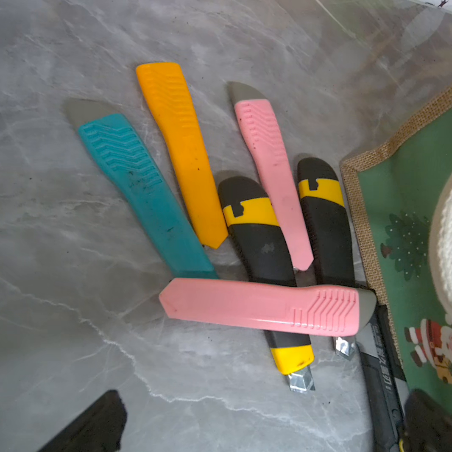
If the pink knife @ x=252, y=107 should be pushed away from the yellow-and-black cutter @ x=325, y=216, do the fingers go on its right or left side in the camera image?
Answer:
right
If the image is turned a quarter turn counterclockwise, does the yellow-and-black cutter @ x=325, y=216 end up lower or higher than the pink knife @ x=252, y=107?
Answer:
higher
